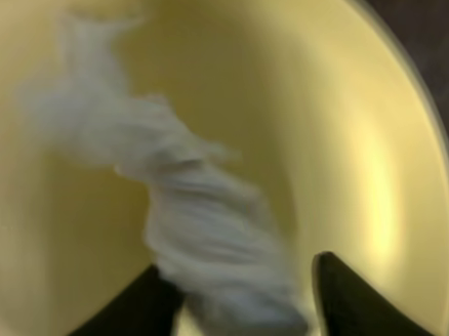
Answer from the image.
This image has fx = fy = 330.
According to the camera on the gripper, do we move up or down to point at the yellow plate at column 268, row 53?
A) down
B) up

B)

Tell me whether the jaws would still fall short of the yellow plate once pushed 0.02 meters along their axis.
A) Yes
B) No

A)

How much lateral travel brings the tool tip in line with the yellow plate in m?

Right by 0.009 meters

